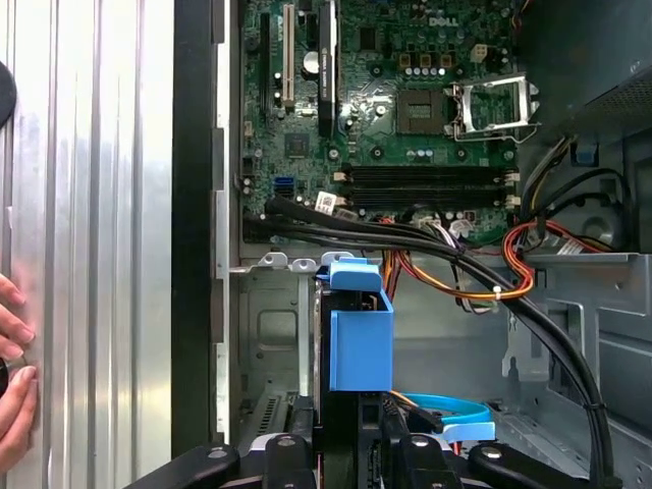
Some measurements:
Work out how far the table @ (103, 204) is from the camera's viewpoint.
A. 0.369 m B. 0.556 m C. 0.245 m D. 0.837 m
A
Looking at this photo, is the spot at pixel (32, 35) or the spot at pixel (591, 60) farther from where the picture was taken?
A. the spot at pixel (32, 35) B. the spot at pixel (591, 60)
A
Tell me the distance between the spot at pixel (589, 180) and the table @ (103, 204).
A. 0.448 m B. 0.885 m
A
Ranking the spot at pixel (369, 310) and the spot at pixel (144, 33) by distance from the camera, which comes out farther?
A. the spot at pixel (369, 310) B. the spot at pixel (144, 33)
B
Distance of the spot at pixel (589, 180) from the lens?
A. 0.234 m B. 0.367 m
B
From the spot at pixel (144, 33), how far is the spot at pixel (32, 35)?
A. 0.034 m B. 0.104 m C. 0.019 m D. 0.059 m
B
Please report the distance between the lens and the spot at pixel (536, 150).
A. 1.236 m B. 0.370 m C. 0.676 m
B
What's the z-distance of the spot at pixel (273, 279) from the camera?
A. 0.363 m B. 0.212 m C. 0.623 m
A
